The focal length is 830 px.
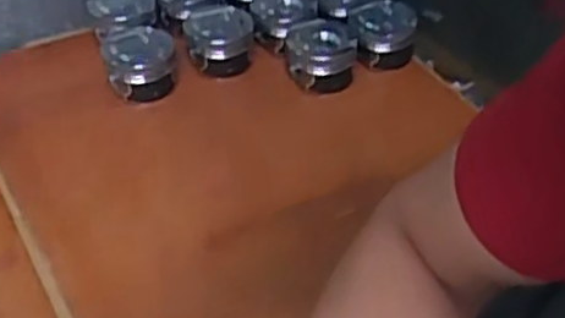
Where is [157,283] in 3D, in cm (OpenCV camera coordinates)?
(-11.5, 11.3, 75.9)

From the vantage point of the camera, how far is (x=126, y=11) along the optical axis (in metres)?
1.01

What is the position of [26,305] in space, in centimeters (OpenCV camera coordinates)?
(-22.7, 13.0, 73.7)

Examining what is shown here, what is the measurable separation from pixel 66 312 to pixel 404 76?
48.6cm

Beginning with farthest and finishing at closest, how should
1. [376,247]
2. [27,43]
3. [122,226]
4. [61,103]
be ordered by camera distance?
[27,43] > [61,103] > [122,226] > [376,247]

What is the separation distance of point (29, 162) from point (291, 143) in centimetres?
27.8

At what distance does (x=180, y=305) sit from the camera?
74.3 cm

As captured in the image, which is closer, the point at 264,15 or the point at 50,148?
the point at 50,148

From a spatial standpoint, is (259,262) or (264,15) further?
(264,15)

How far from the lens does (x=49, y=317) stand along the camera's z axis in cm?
73.3

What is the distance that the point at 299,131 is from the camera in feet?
3.04

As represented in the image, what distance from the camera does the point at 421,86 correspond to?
3.228 feet

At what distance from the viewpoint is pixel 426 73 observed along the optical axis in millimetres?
1005

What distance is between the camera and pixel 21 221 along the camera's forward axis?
0.80m

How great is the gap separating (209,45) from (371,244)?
1.863 feet

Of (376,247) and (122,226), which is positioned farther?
(122,226)

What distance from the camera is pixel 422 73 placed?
1002 millimetres

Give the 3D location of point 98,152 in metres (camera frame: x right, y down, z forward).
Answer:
(-0.197, -0.007, 0.890)

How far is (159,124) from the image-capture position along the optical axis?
0.93 meters

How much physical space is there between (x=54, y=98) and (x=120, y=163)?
0.12 metres

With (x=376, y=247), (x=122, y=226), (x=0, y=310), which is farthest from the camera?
(x=122, y=226)

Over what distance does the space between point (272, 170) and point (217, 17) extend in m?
0.23

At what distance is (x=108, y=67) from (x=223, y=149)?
168mm
